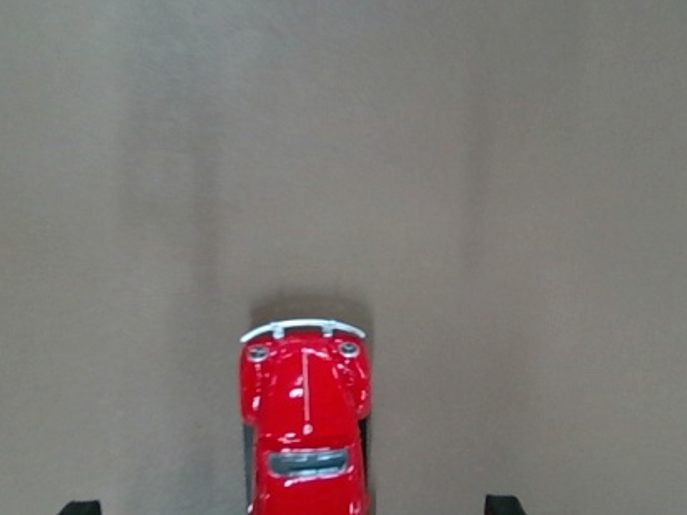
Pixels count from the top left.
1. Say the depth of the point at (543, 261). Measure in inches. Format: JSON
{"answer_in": 9.5}
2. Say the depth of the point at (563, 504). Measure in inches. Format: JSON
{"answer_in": 10.0}
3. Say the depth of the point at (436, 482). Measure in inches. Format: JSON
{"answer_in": 9.7}
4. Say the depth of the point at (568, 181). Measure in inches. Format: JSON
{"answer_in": 9.5}
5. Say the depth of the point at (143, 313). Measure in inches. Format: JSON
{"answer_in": 9.0}
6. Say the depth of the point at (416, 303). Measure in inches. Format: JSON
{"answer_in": 9.4}
